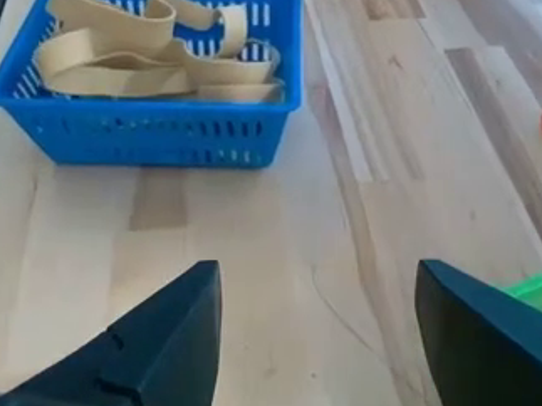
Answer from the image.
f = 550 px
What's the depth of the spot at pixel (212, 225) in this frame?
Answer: 28.6 cm
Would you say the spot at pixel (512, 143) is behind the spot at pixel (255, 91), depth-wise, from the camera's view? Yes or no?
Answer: yes
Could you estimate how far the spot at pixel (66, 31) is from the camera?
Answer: 29.6 cm
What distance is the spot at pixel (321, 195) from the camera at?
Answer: 29.9 cm
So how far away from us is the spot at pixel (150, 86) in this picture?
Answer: 30.2 cm
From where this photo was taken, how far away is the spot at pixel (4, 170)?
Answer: 30.8 cm
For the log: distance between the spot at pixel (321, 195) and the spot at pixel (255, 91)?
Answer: 6.8 cm
